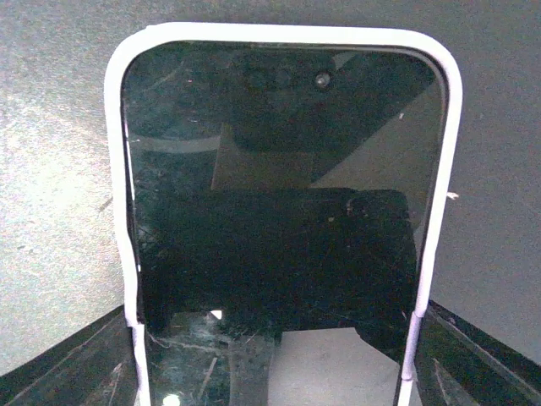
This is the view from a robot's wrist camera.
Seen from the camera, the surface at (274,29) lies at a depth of 7.0 cm.
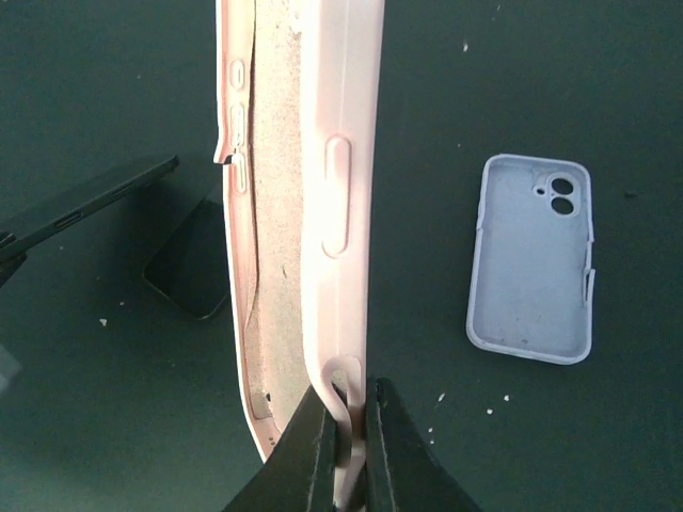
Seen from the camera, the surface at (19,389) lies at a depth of 29.1 cm.
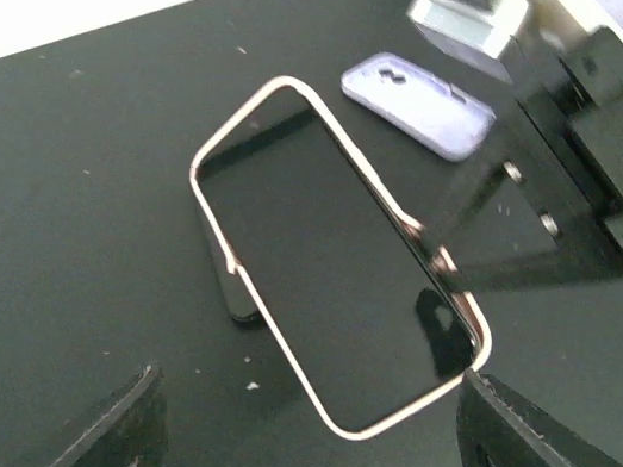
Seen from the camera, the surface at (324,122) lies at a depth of 20.3 cm.
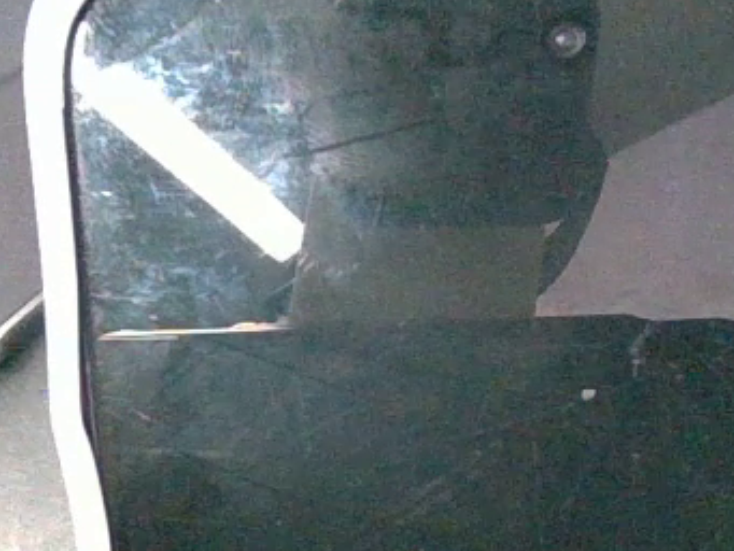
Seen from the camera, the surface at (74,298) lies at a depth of 7.7 cm.
